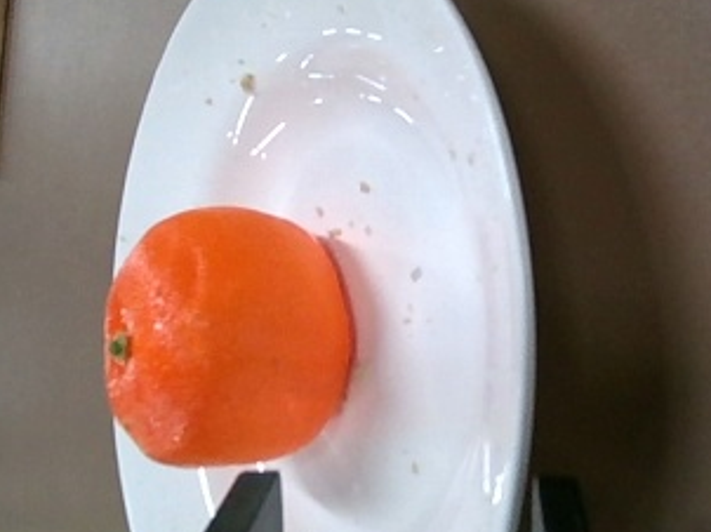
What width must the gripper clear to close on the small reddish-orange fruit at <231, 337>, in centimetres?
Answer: 7 cm
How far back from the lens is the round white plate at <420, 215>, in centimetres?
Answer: 24 cm
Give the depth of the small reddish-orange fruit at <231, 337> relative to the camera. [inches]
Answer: 9 in
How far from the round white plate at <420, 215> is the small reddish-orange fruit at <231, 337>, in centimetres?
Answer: 6 cm
